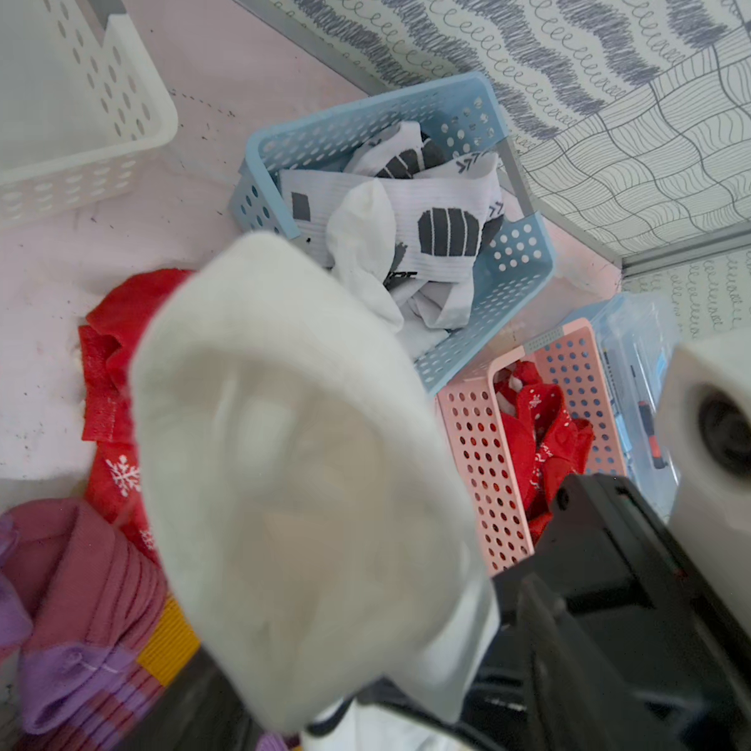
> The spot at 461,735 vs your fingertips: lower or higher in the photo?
lower
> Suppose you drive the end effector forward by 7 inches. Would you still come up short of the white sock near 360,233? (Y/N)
Y
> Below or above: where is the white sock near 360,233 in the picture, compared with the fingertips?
above
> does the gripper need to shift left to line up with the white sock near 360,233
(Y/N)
Y
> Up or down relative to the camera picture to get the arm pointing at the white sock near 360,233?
up
